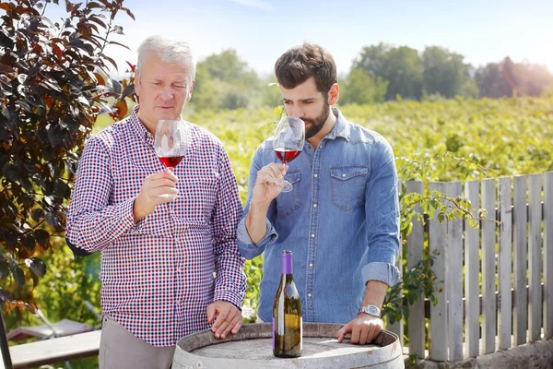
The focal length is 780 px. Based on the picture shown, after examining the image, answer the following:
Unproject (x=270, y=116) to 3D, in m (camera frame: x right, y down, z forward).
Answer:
(-0.19, -2.19, 25.31)

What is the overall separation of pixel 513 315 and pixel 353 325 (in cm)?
334

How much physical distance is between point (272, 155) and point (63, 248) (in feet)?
14.6

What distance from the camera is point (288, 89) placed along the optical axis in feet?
8.99

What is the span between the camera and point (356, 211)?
2.88 meters

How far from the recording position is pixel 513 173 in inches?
266

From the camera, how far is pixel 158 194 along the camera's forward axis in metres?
2.29

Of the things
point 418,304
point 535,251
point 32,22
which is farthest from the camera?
point 535,251

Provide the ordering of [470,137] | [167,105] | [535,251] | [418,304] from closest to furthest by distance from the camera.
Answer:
[167,105]
[418,304]
[535,251]
[470,137]

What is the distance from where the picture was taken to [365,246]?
9.78 feet

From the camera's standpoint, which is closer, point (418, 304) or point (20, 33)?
point (20, 33)

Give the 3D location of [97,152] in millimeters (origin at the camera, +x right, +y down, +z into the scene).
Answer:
(-597, -106, 2605)

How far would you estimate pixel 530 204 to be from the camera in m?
5.50

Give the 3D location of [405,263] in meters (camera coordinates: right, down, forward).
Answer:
(0.87, 0.53, 5.27)

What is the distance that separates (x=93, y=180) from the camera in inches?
101

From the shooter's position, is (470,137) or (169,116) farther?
(470,137)

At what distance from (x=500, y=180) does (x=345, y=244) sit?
8.21 feet

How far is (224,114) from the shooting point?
106ft

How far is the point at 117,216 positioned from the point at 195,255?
1.11ft

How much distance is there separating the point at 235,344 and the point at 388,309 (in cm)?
215

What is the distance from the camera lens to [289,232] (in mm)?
2922

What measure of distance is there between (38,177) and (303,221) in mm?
1135

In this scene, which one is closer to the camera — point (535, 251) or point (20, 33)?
point (20, 33)
